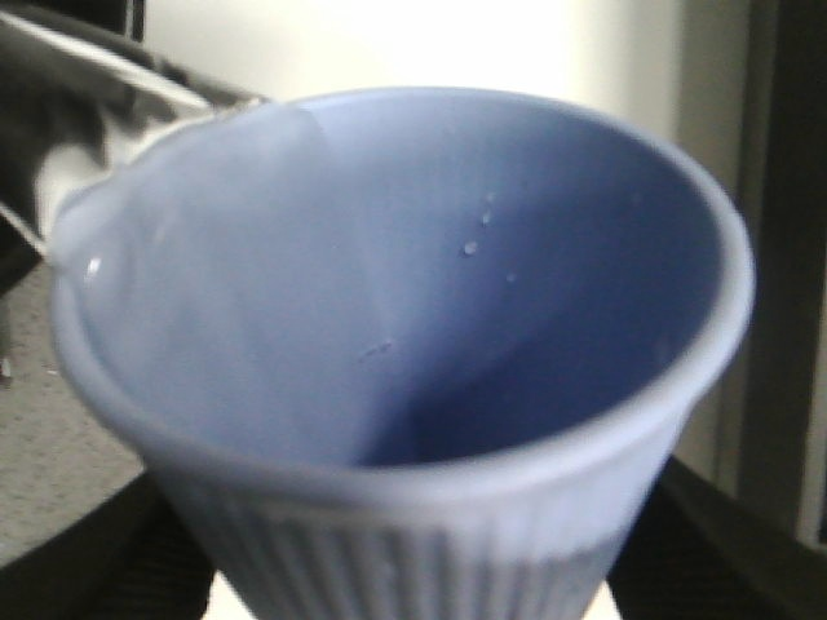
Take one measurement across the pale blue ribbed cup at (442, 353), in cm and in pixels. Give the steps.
Actual size ≈ 6.5 cm
Edges: (60, 353), (732, 353)
Apparent size = 732 - 60 = 672 px
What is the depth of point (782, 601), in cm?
6.3
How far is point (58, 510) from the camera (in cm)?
32.2
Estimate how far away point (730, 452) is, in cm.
27.2
